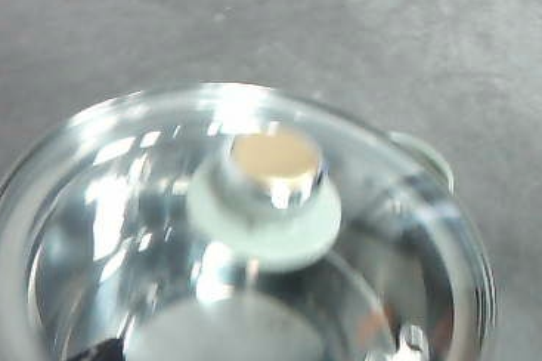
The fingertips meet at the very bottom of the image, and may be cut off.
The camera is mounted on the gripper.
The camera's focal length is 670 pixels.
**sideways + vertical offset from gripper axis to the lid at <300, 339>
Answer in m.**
0.034 metres left and 0.160 metres down

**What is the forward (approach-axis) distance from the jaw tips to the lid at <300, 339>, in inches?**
10.9 inches

